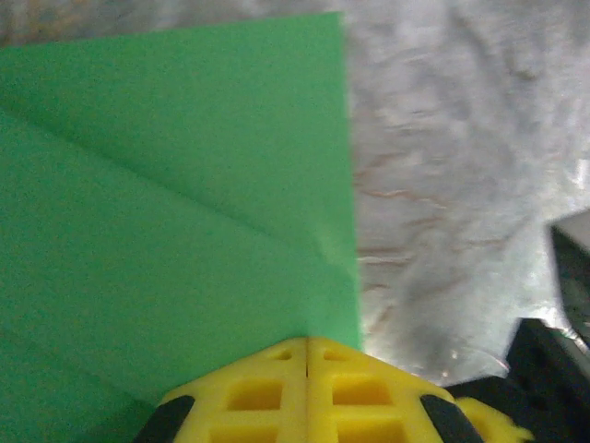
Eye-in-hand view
### Give me the difference in range between the spot at (446, 104) and the spot at (68, 78), the first being farther. No need to be exact.
0.07 m.

### Could you work out the distance between the spot at (430, 25) and the spot at (209, 169)? No need to be exact.
0.08 m.

### Please tell me the depth of the spot at (209, 169) as seen from the camera. No need to be exact.
0.06 m.

### If you measured straight from the spot at (194, 317) to the spot at (356, 120) with a ruler, what would you get? No need to be exact.
0.06 m.

### What's the distance from my viewpoint to the spot at (430, 25)? No need to be exact.
0.10 m.

### Estimate the distance from the camera to the spot at (194, 317). No need to be exact.
0.06 m.

